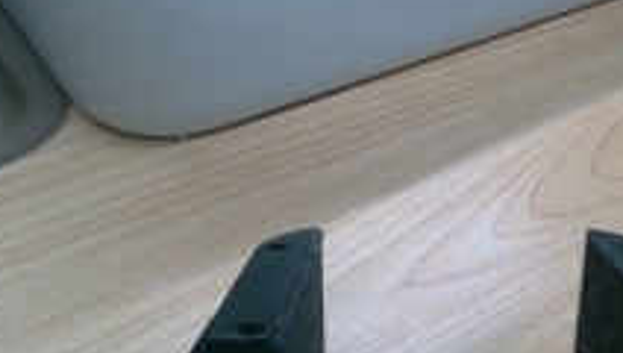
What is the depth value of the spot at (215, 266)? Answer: about 154 millimeters
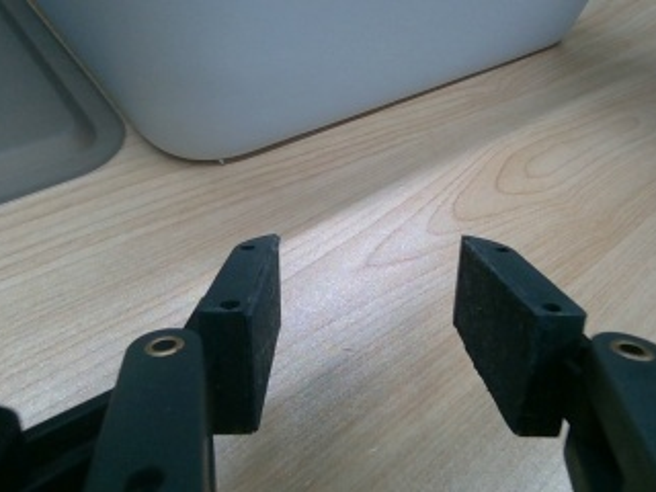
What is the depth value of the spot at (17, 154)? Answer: about 159 millimeters
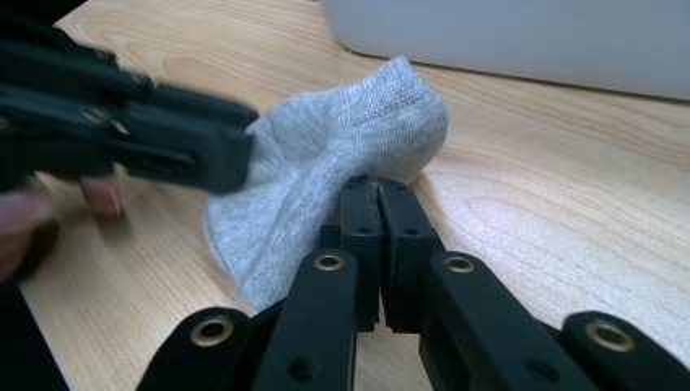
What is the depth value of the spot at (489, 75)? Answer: about 158 millimeters
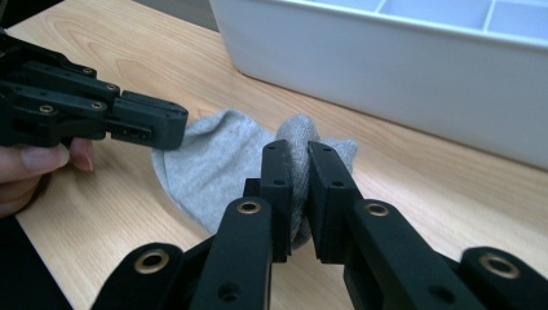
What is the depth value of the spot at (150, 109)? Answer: about 163 millimeters
